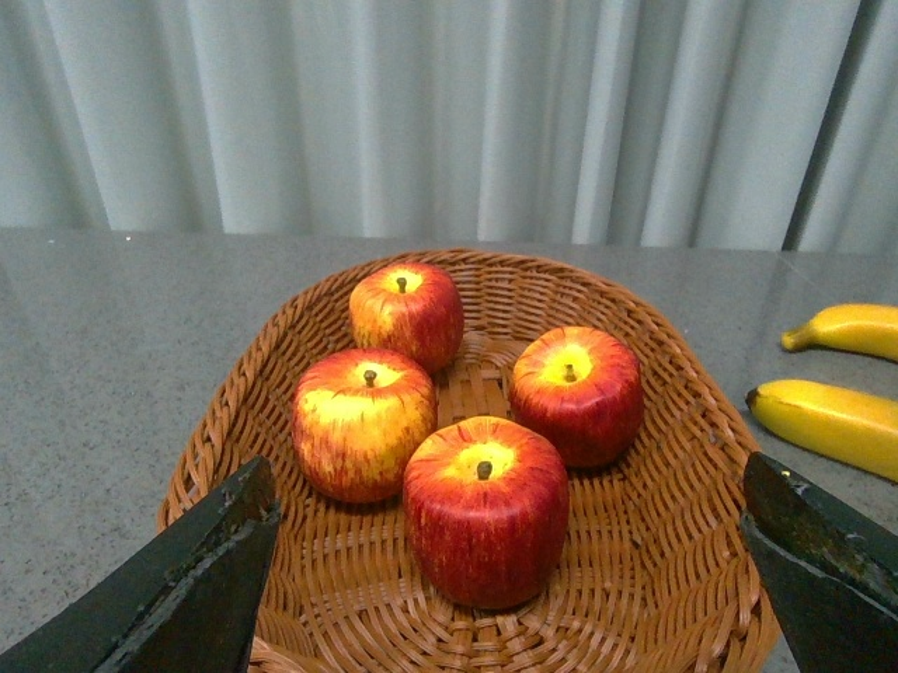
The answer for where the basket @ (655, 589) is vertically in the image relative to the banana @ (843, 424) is down.
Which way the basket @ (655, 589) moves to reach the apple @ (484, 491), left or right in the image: left.
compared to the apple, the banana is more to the right in this shot.
